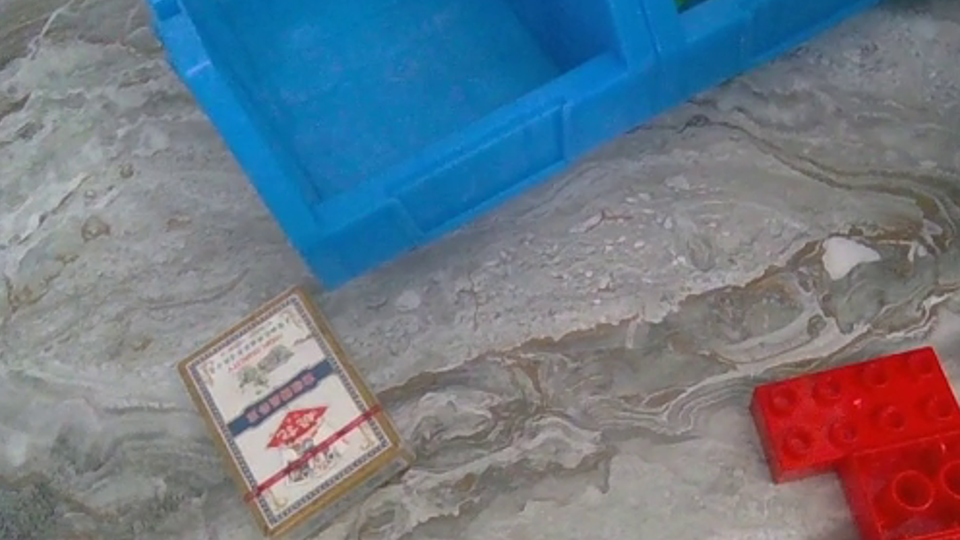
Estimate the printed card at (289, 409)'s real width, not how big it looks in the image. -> approx. 0.058 metres
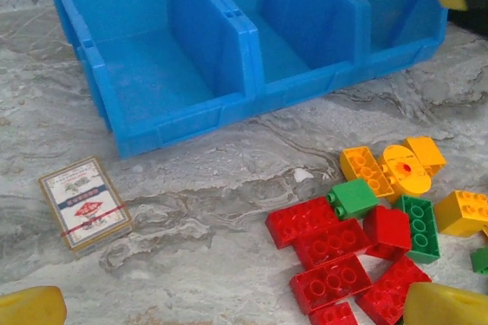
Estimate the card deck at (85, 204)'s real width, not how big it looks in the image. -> approx. 0.056 metres
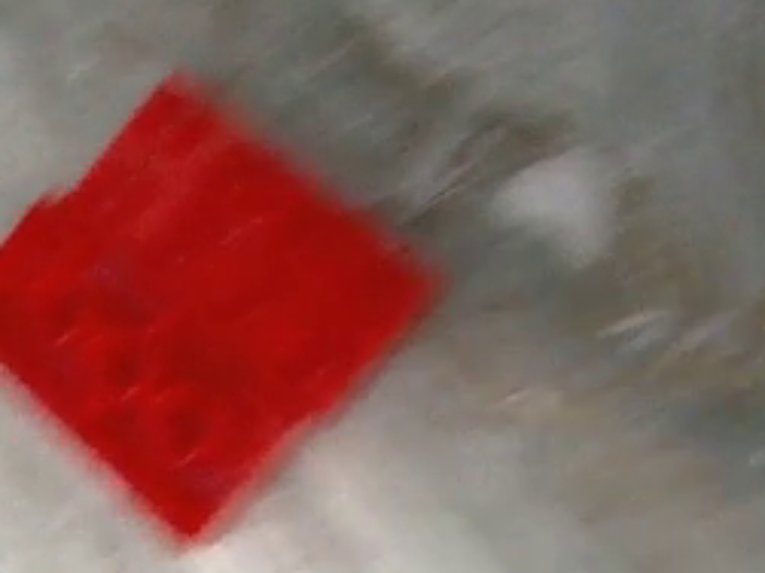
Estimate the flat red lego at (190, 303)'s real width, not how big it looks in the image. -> approx. 0.063 metres
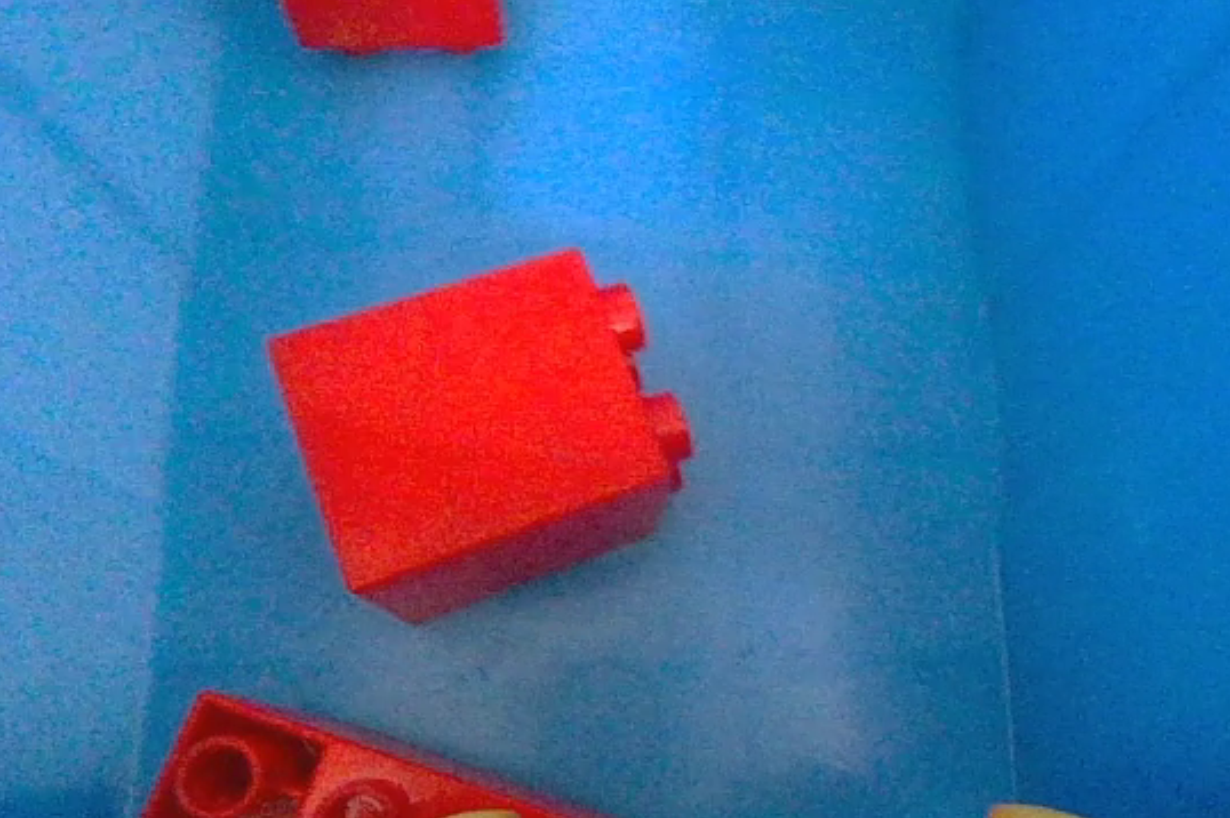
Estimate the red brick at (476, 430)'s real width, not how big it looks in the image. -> approx. 0.039 metres
